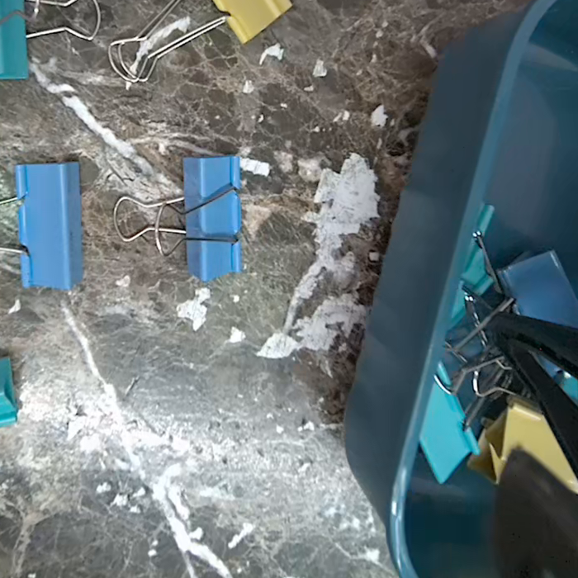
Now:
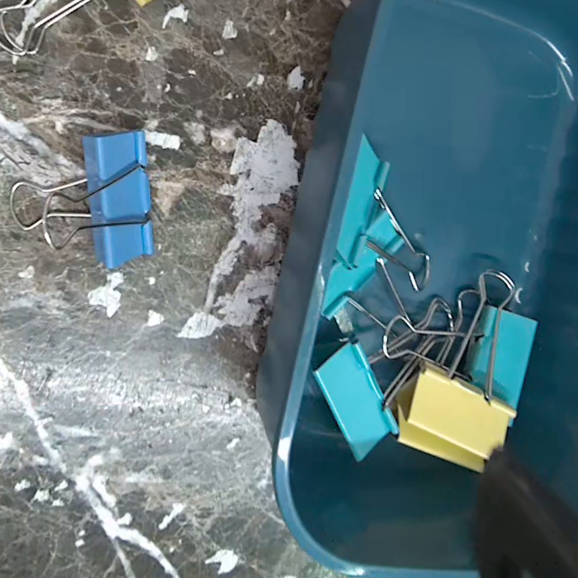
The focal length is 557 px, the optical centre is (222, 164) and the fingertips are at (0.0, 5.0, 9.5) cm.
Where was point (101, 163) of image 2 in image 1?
[202, 183]
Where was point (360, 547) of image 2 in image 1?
out of view
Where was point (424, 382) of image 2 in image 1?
[512, 418]
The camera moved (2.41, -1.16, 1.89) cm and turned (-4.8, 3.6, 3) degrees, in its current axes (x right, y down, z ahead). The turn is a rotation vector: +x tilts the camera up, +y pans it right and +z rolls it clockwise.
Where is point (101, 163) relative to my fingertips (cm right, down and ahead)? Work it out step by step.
Match in image 1: (202, 183)
Lens distortion: small
Without the rotation = (202, 183) rotated by (4.8, -3.6, -3) degrees = (167, 138)
Parallax in x = 167 - 101 = 66 px
Pixels from centre = 167 - 222 = -55 px
Depth = (focal length * move right - pixels from centre * move ahead) / parallax = (557 * 2.41 - (-55) * 1.89) / 66 = (1342.37 - (-103.95)) / 66 = 1446.32 / 66 = 21.9 cm
Right of the camera = (x - centre x) * depth / focal length = (101 - 222) * 21.9 / 557 = -4.8 cm
Down from the camera = (y - centre y) * depth / focal length = (163 - 164) * 21.9 / 557 = 0.0 cm
Offset = (right, down, depth) - fingertips = (-4.8, 0.0, 21.9) - (0.0, 5.0, 9.5) = (-4.8, -5.0, 12.4) cm
Between the fingers? no
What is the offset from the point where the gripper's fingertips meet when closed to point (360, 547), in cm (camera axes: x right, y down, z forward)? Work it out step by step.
Match in image 1: out of view, so can't triangulate
Depth by eye: about 22.4 cm
Right of the camera: about 5.6 cm
Down from the camera: about 14.5 cm
Offset = (right, down, depth) - fingertips = (5.6, 14.5, 22.4) - (0.0, 5.0, 9.5) = (5.6, 9.5, 12.9) cm
Between the fingers? no
